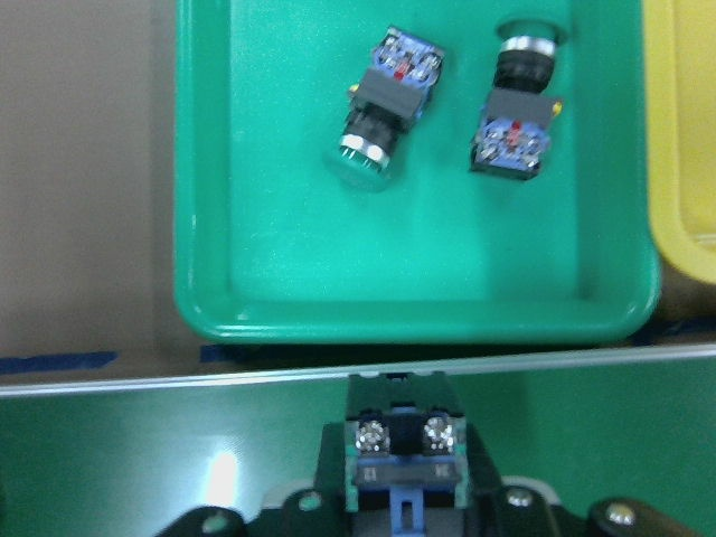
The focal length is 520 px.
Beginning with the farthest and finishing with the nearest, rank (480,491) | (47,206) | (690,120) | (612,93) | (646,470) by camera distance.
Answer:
(47,206) → (690,120) → (612,93) → (646,470) → (480,491)

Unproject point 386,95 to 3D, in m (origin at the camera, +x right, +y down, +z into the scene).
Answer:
(0.014, -0.096, 0.288)

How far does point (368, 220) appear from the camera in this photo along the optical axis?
30.0cm

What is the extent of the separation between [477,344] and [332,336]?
0.075 metres

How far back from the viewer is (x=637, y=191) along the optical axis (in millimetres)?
253

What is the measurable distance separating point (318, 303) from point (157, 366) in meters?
0.103

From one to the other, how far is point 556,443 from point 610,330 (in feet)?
0.208

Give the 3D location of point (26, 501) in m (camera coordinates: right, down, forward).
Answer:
(-0.151, 0.105, 0.233)

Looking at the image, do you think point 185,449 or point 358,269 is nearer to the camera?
point 185,449

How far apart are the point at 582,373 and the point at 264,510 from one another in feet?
0.548

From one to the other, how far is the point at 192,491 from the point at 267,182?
167 mm

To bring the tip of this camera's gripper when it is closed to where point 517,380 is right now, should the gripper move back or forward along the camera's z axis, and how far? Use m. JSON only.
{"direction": "forward", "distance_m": 0.067}

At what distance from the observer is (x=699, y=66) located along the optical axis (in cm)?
29.4

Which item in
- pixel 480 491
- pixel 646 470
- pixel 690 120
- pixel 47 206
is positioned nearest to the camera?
pixel 480 491

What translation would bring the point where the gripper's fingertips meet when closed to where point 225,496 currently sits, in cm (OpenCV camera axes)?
(-7.2, 4.3, 7.0)

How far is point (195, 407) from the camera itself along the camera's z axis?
23.2cm

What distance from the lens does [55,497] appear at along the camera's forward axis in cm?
23.2

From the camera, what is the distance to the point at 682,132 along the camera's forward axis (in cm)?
29.3

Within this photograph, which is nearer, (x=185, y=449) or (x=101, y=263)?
(x=185, y=449)

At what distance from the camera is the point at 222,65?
0.992 feet

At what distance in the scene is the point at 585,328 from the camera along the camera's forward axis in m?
0.252

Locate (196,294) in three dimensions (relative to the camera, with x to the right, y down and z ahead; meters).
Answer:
(-0.086, 0.014, 0.273)

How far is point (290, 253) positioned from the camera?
30.2cm

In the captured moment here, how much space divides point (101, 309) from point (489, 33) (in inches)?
10.99

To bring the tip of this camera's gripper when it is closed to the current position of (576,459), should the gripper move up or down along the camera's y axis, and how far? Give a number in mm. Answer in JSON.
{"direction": "down", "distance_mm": 25}

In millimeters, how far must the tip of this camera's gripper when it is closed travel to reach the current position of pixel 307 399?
79

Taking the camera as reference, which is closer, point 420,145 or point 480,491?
point 480,491
